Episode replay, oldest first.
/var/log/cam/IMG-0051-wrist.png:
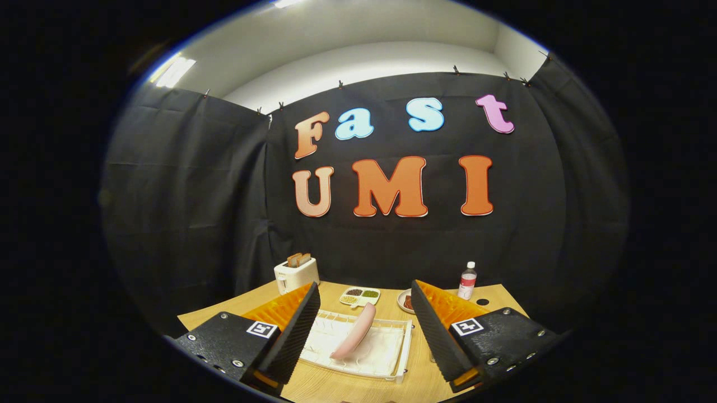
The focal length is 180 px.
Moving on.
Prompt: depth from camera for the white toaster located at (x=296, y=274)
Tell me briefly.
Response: Roughly 60.0 centimeters.

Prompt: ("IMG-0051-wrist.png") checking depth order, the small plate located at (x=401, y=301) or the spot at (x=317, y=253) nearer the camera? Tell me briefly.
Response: The nearer one is the small plate located at (x=401, y=301).

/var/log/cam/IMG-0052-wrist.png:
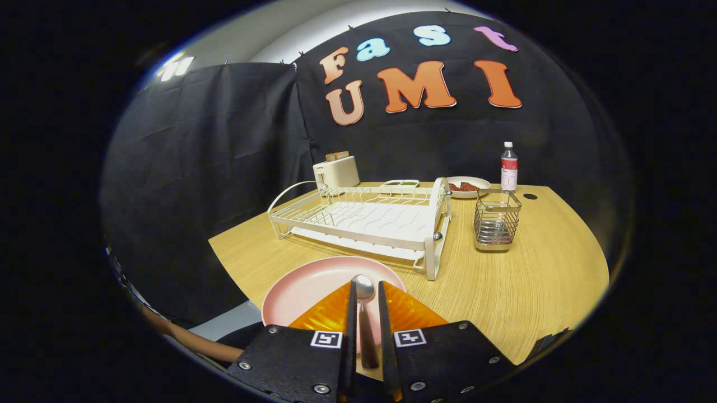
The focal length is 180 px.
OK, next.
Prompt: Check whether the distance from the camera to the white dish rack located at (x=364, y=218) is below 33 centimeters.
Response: Nope.

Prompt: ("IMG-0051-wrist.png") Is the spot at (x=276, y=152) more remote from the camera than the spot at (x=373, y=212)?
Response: Yep.

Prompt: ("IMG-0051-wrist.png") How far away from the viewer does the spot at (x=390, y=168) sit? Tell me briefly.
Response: Maybe 80.2 centimeters.

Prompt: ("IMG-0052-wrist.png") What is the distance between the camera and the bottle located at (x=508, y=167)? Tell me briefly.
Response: 43.7 centimeters from the camera.

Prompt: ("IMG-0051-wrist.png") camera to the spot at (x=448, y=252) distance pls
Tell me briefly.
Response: 72.2 centimeters or so.

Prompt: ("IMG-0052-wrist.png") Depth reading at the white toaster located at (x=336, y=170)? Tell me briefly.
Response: 69.5 centimeters.

